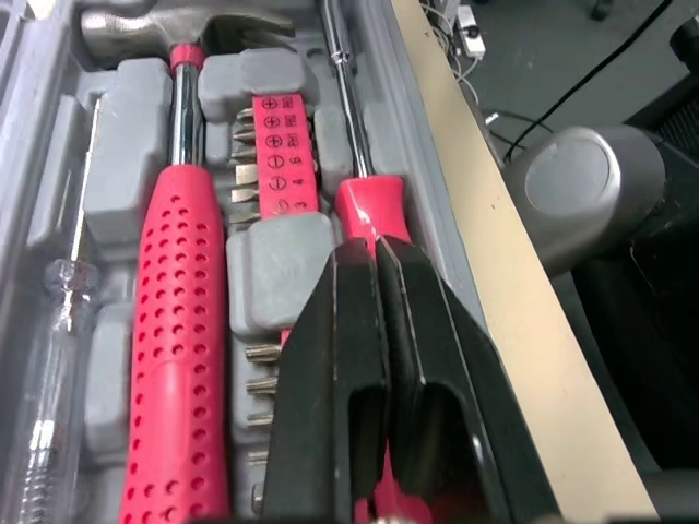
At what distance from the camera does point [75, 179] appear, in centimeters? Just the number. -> 12.1
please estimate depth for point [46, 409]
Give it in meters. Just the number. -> 0.096
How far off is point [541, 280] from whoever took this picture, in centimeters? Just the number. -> 13.3
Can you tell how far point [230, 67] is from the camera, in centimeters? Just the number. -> 13.8
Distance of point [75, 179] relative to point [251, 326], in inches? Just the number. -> 2.8
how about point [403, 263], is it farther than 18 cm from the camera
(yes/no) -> no
